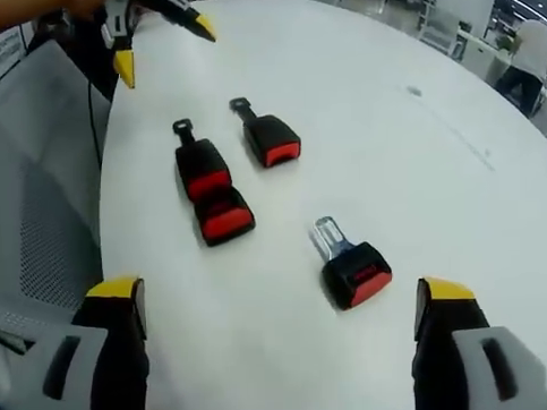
1. Check whether the distance from the camera to the point at <238, 308> exceeds 10 cm. Yes or no?
yes
2. what is distance between the point at <216, 229> and the point at <305, 252>
(Unit: cm) Roughly is fine. Tell me briefly.
Around 9 cm, point to point.
3. Given the point at <370, 144> and the point at <305, 252>, return the one closer to the camera. Tell me briefly.
The point at <305, 252>, I think.
4. Depth estimate for the point at <221, 322>, please. (Unit: cm) Roughly is fine. Answer in a sentence.
It's 18 cm away.
5. Say the depth of the point at <264, 281>. (Unit: cm) Roughly is fine. Tell me briefly.
21 cm or so.
6. how far is the point at <238, 308> from the point at <221, 322> in real life
(Unit: cm) Roughly is fine. Tell me briefly.
Straight line: 2 cm.
7. The point at <216, 229> is how far from the camera? (Unit: cm) Roughly is fine. Tell me briefly.
Around 21 cm.
8. What's the depth to the point at <201, 300>? (Unit: cm) Roughly is fine. Tell me briefly.
Roughly 19 cm.
